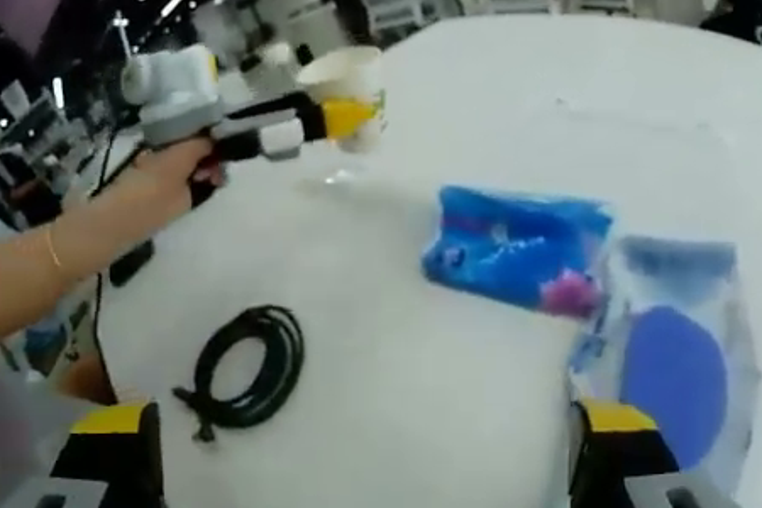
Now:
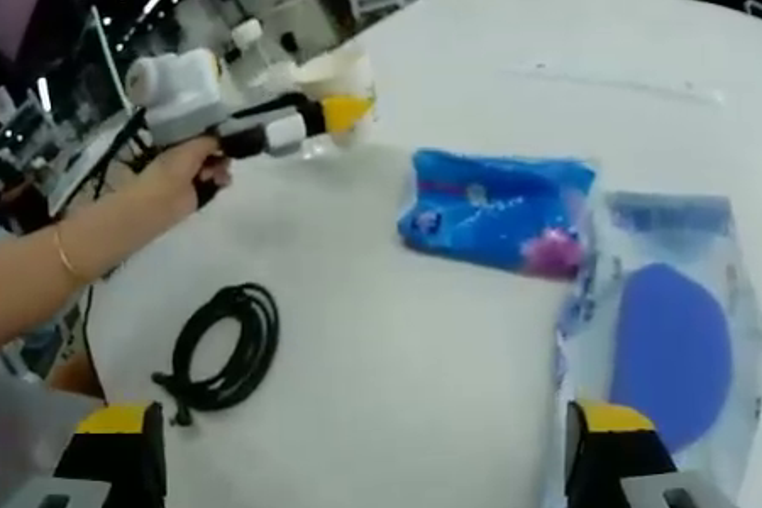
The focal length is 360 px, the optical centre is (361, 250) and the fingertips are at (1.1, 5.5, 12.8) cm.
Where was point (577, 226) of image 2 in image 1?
[593, 268]
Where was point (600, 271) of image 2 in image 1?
[611, 312]
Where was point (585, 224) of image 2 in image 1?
[600, 267]
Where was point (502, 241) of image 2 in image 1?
[522, 279]
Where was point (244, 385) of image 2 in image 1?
[268, 405]
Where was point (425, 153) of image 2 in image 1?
[450, 189]
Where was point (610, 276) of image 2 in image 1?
[620, 317]
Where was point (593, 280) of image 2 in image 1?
[605, 320]
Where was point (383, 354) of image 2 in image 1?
[405, 383]
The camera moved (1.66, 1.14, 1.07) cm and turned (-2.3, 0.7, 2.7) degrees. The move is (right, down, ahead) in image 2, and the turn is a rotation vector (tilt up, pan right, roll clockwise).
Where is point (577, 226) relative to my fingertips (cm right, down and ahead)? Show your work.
Match in image 1: (593, 268)
Lens distortion: too large to triangulate
Depth by eye ≈ 18.4 cm
Right of the camera ≈ 12.7 cm
Down from the camera ≈ -1.4 cm
From the fingertips = (right, down, depth) - fingertips = (12.7, -1.4, 18.4) - (1.1, 5.5, 12.8) = (11.6, -6.9, 5.6) cm
Between the fingers? no
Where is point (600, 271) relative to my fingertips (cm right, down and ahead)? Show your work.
Match in image 1: (611, 312)
Lens distortion: too large to triangulate
Depth by eye ≈ 17.2 cm
Right of the camera ≈ 13.6 cm
Down from the camera ≈ 1.2 cm
From the fingertips = (right, down, depth) - fingertips = (13.6, 1.2, 17.2) - (1.1, 5.5, 12.8) = (12.5, -4.3, 4.4) cm
Between the fingers? no
